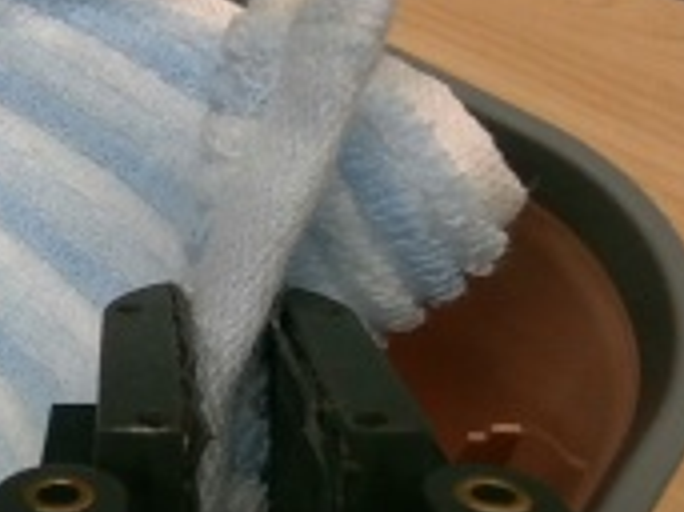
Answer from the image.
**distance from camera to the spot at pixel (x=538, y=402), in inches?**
6.0in.

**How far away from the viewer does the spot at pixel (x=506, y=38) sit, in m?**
0.301m.

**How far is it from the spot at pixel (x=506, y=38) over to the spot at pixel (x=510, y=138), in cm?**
18.3cm.

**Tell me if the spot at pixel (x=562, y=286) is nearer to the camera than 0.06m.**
No.

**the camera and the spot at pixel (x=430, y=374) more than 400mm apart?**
No.

